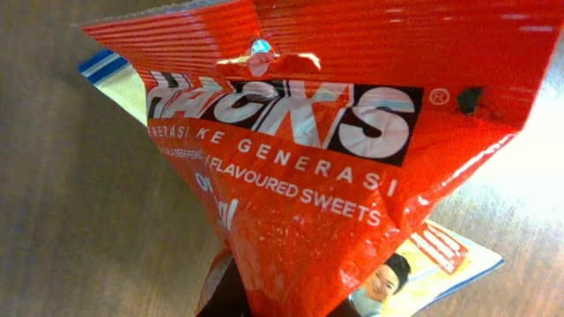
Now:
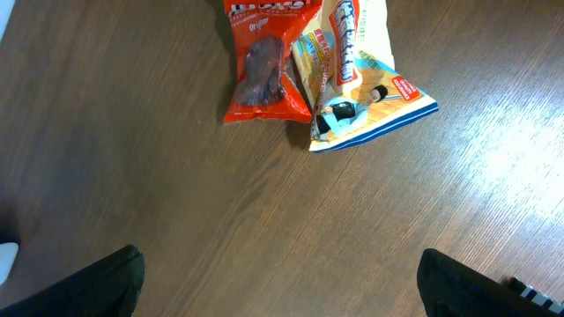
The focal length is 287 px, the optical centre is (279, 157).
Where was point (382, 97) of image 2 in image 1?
[402, 280]
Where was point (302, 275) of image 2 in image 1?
out of view
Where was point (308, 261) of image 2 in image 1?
out of view
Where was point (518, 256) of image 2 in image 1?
out of view
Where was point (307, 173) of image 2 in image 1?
out of view
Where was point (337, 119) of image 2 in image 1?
out of view
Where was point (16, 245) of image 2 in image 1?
out of view
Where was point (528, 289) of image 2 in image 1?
out of view
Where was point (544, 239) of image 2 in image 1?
out of view
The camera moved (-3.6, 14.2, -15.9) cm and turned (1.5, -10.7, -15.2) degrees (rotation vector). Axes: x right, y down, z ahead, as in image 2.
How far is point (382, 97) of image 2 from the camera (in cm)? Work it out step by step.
Match in image 1: (402, 280)
Lens distortion: small
Corrected for the turn = (402, 280) rotated by (-1.5, 10.7, 15.2) degrees = (430, 340)
Disparity in y = 340 - 97 = 243 px
Pixels from centre = 340 - 157 = 183 px
Depth = (focal length × move down - pixels from centre × move ahead) / disparity = (287 × 14.2 - 183 × (-15.9)) / 243 = (4075.4 - (-2909.7)) / 243 = 6985.1 / 243 = 28.7 cm
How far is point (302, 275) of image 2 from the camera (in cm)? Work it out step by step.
Match in image 1: out of view, so can't triangulate
Depth by eye ≈ 37.8 cm
